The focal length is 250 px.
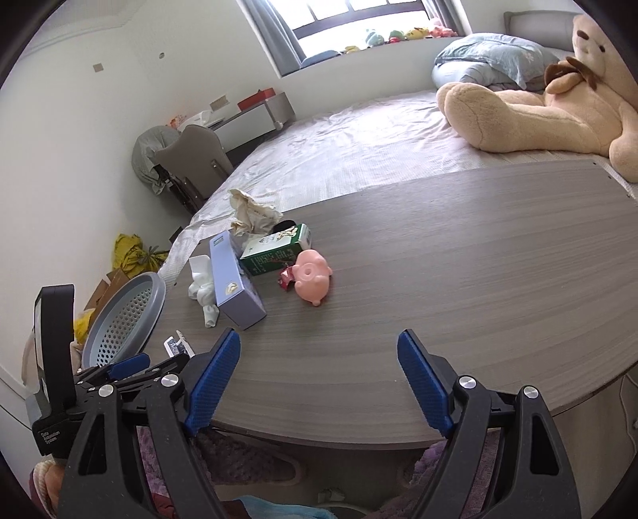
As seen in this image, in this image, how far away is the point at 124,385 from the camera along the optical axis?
125 millimetres

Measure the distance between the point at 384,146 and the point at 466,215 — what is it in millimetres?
554

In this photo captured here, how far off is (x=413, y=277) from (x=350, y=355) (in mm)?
88

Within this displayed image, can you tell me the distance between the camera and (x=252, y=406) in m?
0.176

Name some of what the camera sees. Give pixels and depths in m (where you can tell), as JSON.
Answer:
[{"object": "pink pig toy", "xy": [313, 278], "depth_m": 0.217}, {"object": "wooden table", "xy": [459, 272], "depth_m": 0.189}, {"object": "big teddy bear", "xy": [538, 108]}]

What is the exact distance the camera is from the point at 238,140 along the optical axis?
1.370 metres

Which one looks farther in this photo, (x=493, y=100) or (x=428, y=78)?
(x=428, y=78)

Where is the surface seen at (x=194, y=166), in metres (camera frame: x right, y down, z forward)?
(-0.751, -0.607, 1.250)

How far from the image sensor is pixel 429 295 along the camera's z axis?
0.187 metres

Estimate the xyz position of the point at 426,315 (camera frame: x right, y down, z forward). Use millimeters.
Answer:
(84, 38, 176)

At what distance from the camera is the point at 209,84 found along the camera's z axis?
139.1cm

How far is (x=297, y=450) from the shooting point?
0.632 meters

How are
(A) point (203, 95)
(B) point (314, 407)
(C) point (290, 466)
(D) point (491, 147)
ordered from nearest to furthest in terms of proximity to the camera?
1. (B) point (314, 407)
2. (D) point (491, 147)
3. (C) point (290, 466)
4. (A) point (203, 95)

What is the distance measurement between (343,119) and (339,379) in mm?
1312

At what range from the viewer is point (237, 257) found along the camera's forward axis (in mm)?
278

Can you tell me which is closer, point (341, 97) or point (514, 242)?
point (514, 242)

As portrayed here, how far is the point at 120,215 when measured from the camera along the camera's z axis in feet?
3.938

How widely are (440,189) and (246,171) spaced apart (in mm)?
984
